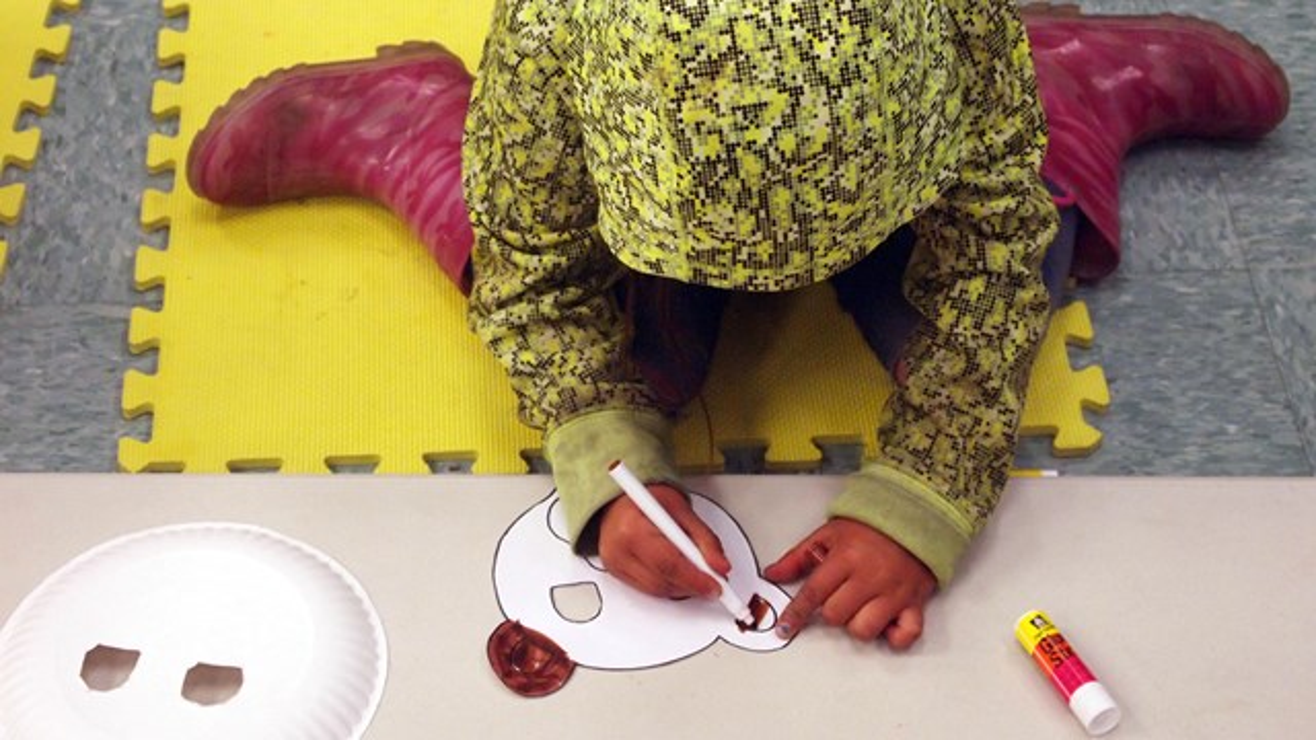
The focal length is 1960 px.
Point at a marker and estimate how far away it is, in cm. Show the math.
Pixel: (679, 541)
Endpoints: (613, 461), (755, 627)
Span in pixels = √((755 − 613)² + (627 − 461)²) = 218 px
Real span ≈ 12.5 cm
Depth = focal length × real span / span in pixels = 1960 × 12.5 / 218 = 112.4 cm
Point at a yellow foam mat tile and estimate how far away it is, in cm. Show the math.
Pixel: (846, 385)
Endpoints: (710, 385), (1105, 381)
Span in pixels = √((1105 − 710)² + (385 − 381)²) = 395 px
Real span ≈ 26.9 cm
Depth = focal length × real span / span in pixels = 1960 × 26.9 / 395 = 133.5 cm
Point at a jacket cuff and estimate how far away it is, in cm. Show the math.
Pixel: (907, 516)
Endpoints: (848, 479), (963, 551)
Span in pixels = √((963 − 848)² + (551 − 479)²) = 136 px
Real span ≈ 8.0 cm
Depth = focal length × real span / span in pixels = 1960 × 8.0 / 136 = 115.3 cm
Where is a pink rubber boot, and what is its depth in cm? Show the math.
Pixel: (350, 142)
Endpoints: (198, 134), (459, 151)
Span in pixels = √((459 − 198)² + (151 − 134)²) = 262 px
Real span ≈ 18.9 cm
Depth = focal length × real span / span in pixels = 1960 × 18.9 / 262 = 141.4 cm
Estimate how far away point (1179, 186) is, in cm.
146.0
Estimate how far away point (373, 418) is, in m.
1.330
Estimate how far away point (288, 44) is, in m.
1.553
